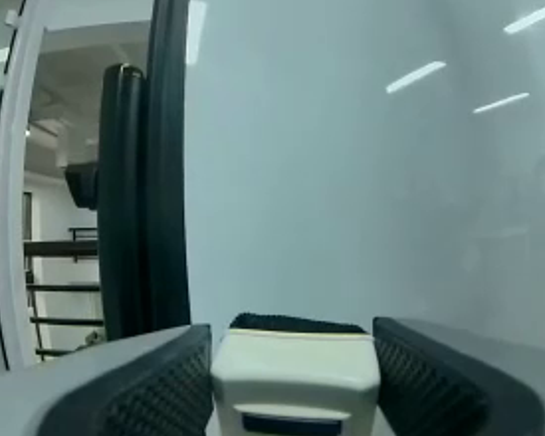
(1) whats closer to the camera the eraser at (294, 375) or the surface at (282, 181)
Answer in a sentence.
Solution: In this photo, of the eraser at (294, 375) and the surface at (282, 181), the one closer to the camera is the eraser at (294, 375).
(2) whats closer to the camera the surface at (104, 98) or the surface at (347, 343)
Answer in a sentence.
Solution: In this photo, of the surface at (104, 98) and the surface at (347, 343), the one closer to the camera is the surface at (347, 343).
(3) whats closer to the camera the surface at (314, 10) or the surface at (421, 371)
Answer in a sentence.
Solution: In this photo, of the surface at (314, 10) and the surface at (421, 371), the one closer to the camera is the surface at (421, 371).
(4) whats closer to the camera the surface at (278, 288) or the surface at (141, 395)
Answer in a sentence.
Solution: In this photo, of the surface at (278, 288) and the surface at (141, 395), the one closer to the camera is the surface at (141, 395).
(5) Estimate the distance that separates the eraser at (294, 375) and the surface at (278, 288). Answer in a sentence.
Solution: The real-world distance between the eraser at (294, 375) and the surface at (278, 288) is approximately 78 millimeters.
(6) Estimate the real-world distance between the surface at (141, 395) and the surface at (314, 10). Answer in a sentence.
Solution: From the surface at (141, 395) to the surface at (314, 10) it is 207 millimeters.
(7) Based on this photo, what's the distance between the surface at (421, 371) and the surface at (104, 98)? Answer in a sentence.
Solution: The estimated distance from the surface at (104, 98) to the surface at (421, 371) is 164 millimeters.
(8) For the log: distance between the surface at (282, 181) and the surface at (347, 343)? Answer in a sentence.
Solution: The Euclidean distance from the surface at (282, 181) to the surface at (347, 343) measures 92 millimeters.
